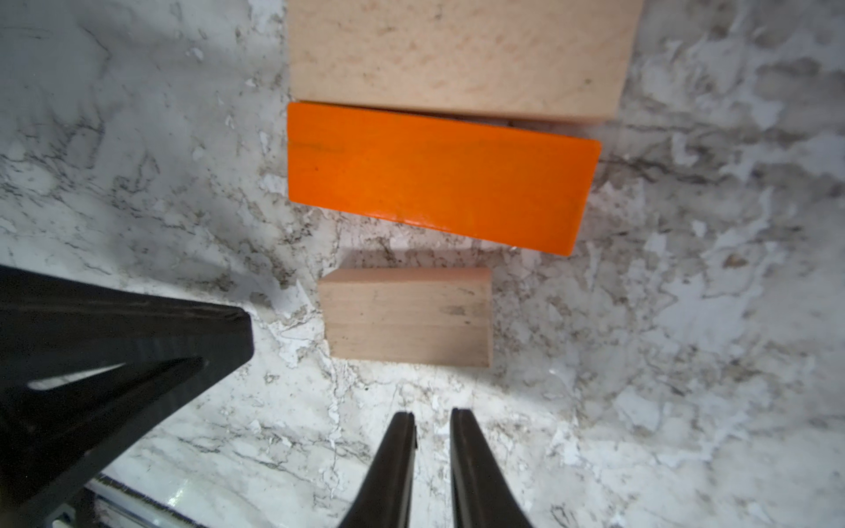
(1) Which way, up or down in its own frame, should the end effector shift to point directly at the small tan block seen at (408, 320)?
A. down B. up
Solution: B. up
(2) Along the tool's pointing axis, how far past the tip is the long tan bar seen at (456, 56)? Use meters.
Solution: 0.026 m
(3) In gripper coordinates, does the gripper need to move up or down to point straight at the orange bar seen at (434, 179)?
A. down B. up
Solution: B. up
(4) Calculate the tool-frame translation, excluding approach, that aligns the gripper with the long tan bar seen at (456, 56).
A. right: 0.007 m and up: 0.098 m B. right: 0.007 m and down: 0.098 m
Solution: A. right: 0.007 m and up: 0.098 m
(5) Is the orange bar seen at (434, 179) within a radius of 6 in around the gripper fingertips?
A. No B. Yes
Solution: B. Yes
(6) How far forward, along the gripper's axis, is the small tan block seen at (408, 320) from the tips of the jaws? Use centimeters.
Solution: 1.6 cm
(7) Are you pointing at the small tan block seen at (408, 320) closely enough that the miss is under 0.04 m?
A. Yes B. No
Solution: A. Yes
